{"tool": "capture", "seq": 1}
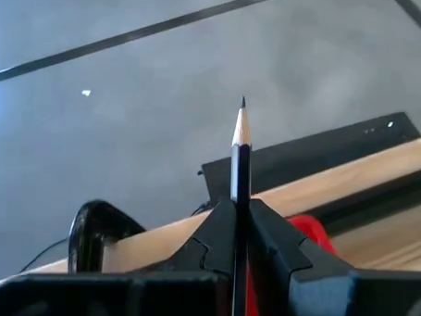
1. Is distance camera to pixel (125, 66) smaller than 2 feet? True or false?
False
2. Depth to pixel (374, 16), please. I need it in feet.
5
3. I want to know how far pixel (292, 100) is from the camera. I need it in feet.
4
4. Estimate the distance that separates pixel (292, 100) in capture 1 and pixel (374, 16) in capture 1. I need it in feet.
2
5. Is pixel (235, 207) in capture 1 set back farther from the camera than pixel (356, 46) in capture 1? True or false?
False
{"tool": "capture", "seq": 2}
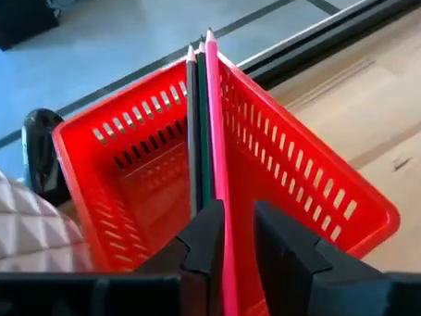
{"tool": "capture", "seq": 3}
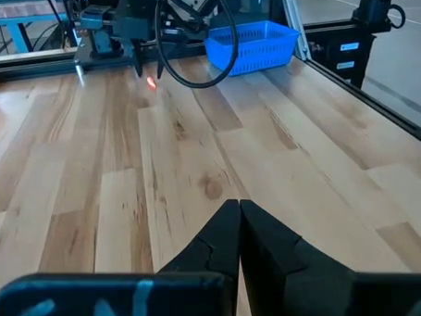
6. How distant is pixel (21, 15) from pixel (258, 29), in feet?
4
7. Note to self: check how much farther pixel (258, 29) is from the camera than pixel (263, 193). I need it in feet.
1
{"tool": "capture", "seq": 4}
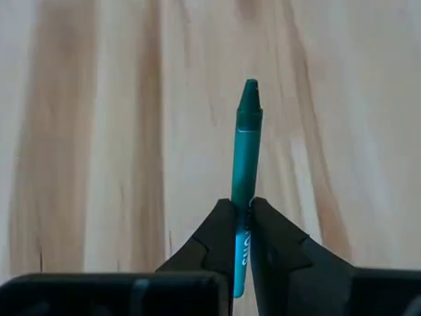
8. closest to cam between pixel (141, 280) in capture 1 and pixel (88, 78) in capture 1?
pixel (141, 280) in capture 1
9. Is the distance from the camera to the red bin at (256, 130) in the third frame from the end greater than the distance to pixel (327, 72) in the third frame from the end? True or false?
False
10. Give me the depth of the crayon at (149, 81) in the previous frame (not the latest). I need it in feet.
2
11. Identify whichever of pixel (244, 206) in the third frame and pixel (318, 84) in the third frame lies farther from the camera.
pixel (318, 84) in the third frame
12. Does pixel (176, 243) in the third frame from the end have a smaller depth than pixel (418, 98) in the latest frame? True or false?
True
